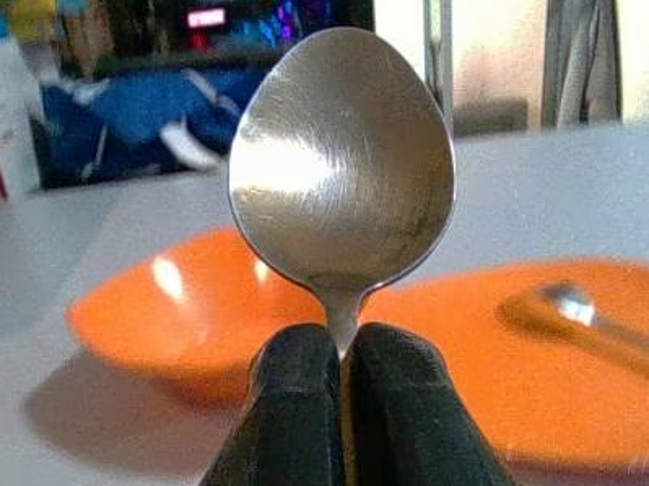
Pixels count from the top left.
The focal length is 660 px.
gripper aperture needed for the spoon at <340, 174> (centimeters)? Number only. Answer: 4.7
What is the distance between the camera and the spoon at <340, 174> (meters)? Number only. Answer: 0.131
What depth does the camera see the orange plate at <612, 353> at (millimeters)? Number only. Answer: 385
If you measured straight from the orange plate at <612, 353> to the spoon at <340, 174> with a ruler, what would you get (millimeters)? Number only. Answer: 314
